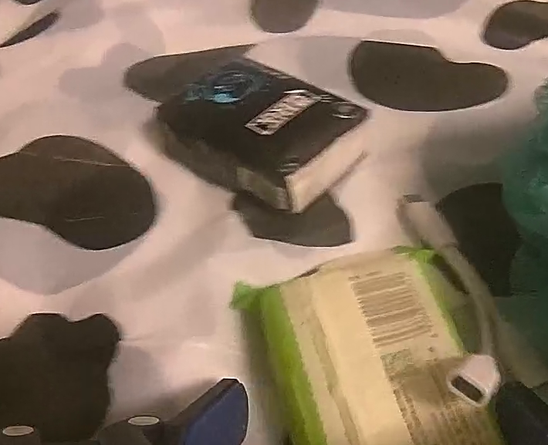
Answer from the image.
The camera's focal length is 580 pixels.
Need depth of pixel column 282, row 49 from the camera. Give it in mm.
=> Around 281 mm.
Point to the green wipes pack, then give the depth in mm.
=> column 385, row 395, 139 mm
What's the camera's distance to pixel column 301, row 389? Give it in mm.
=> Somewhere near 149 mm.
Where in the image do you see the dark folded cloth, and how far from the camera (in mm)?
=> This image doesn't seem to have a dark folded cloth in it.
